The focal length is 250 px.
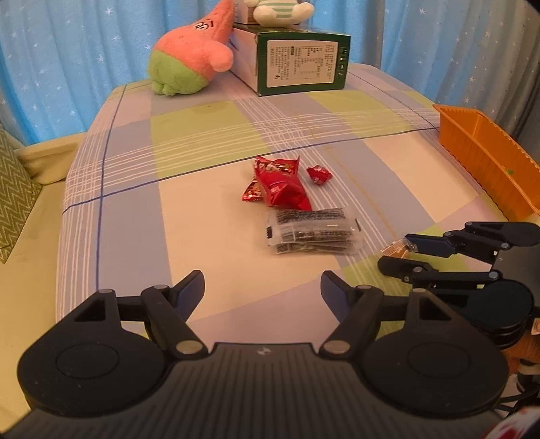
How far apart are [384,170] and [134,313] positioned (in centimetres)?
33.2

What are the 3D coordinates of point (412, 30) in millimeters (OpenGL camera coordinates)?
(552, 677, -618)

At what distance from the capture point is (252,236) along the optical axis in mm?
240

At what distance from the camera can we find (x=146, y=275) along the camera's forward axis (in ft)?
0.682

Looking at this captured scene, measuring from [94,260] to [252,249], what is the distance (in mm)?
164

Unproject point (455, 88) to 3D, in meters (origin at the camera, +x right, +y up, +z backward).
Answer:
(0.877, 0.570, -0.789)

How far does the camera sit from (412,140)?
1.231 feet

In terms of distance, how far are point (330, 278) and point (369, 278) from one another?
11.3 centimetres

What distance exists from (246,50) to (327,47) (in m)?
0.162

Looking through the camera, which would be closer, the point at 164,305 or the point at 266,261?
the point at 164,305

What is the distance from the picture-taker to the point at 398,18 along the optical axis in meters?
0.600

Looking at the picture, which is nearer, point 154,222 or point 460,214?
point 154,222

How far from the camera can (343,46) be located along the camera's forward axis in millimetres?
415

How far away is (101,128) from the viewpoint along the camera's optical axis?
0.376 meters

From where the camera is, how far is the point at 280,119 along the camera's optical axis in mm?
383

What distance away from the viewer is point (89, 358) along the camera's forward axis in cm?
4.6

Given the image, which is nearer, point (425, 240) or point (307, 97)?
point (425, 240)
